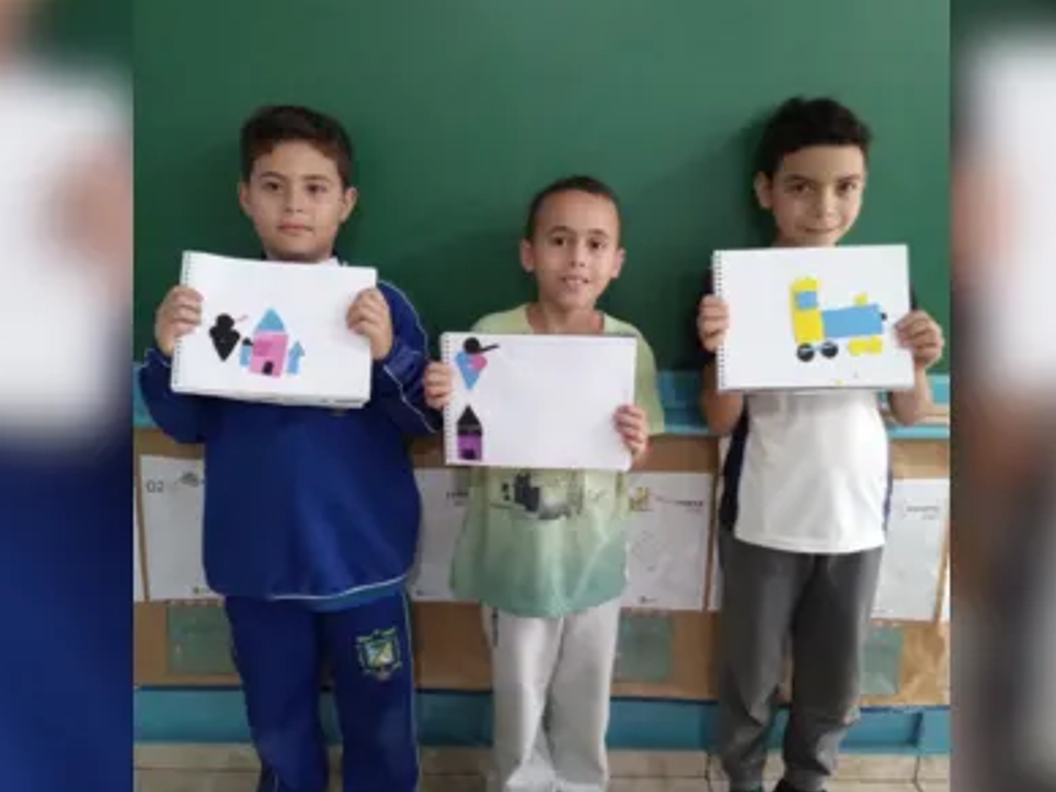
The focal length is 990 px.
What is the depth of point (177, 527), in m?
1.686
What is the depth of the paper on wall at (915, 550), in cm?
168.9
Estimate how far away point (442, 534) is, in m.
1.704
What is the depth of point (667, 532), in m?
1.715
